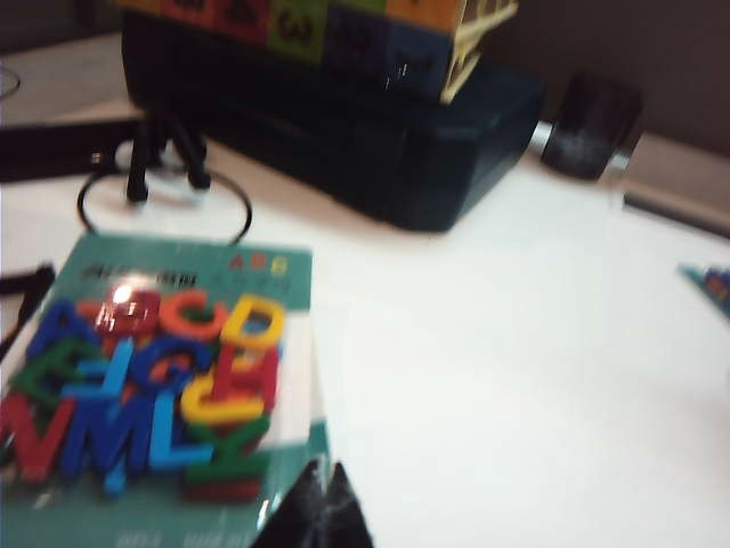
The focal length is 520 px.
How far away does pixel x=712, y=344 sit from the point where this was shot?
a. 65.4 centimetres
b. 110.4 centimetres
c. 38.7 centimetres
c
Pixel x=684, y=281 is further than pixel x=285, y=443 by how much?
a. 52.5 centimetres
b. 24.5 centimetres
b
Which is farther out, pixel x=503, y=62 or pixel x=456, y=435?
a. pixel x=456, y=435
b. pixel x=503, y=62
b
